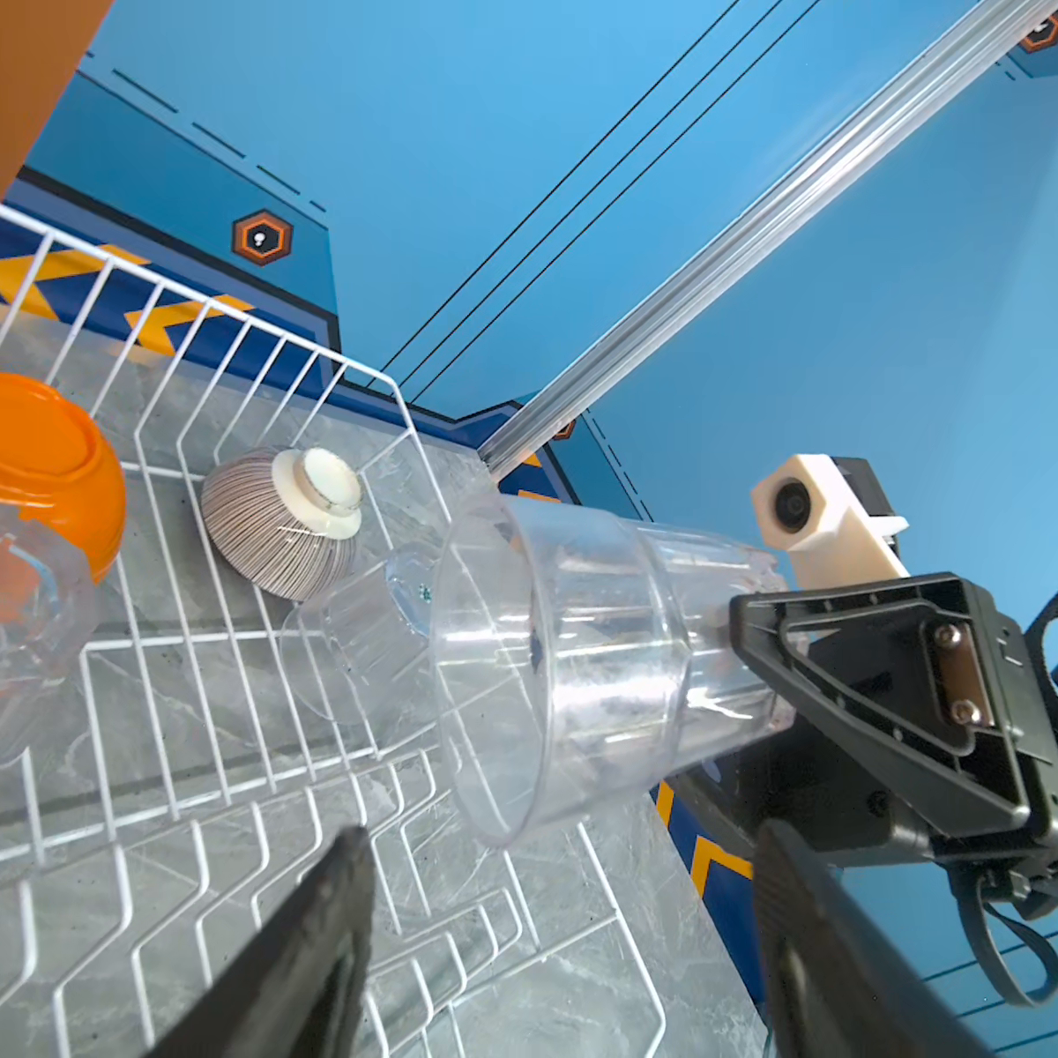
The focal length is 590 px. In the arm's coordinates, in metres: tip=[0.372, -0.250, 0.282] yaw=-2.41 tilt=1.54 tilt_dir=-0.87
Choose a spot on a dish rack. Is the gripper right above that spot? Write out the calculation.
Dish rack: at (39, 931)
Spot straight below the gripper: left of the image
Error right in the image ≈ -0.015 m, ignoring height (the point only appears right of the landing spot because of the viewpoint)
Error up in the image ≈ 0.078 m
Image right, in the arm's axes = (cos(yaw), sin(yaw)) = (cos(-2.41), sin(-2.41)) = (-0.744, -0.668)
Image up, in the arm's axes = (-sin(yaw), cos(yaw)) = (0.668, -0.744)
Move = error right × image right + error up × image up = -0.015 × (-0.744, -0.668) + 0.078 × (0.668, -0.744) = (0.063, -0.048) m
New position = tip + move = (0.372, -0.250) + (0.063, -0.048) = (0.435, -0.298) m
Distance to move = √(0.063² + (-0.048)²) = 0.079 m
Lined up (within 0.02 m)? 0.079 ≥ 0.02, so no
